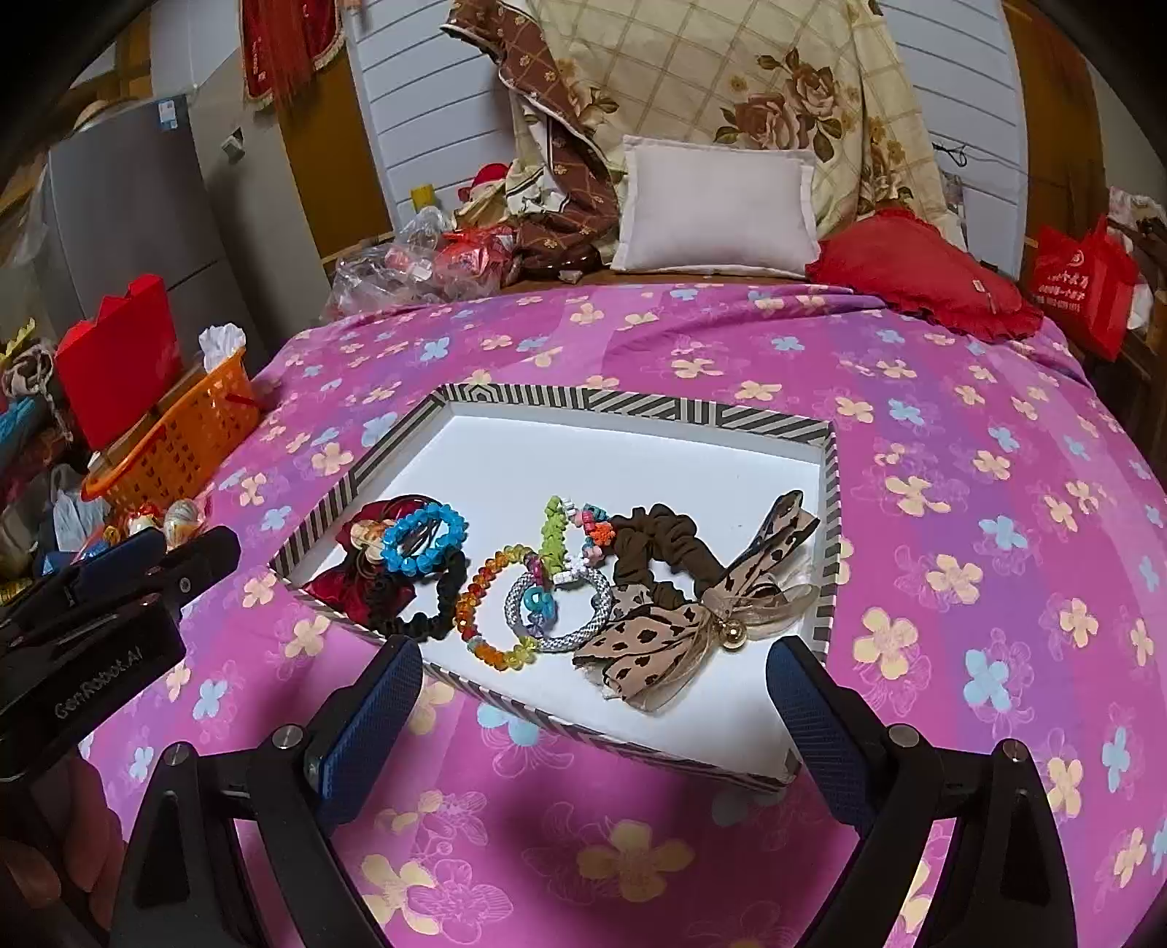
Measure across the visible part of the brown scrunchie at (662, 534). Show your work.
Actual size ≈ 5.2 cm
Opposite edges: (614, 584), (696, 531)
Size in pixels = √((696 − 614)² + (584 − 531)²) = 98 px
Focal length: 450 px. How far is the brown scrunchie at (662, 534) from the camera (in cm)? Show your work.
Distance = focal length × actual size ÷ size in pixels = 450 × 5.2 ÷ 98 = 23.9 cm
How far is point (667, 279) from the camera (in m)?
0.736
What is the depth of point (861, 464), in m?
0.286
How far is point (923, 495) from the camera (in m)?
0.254
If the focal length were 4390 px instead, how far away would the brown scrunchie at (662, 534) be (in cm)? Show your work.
Distance = focal length × actual size ÷ size in pixels = 4390 × 5.2 ÷ 98 = 232.9 cm
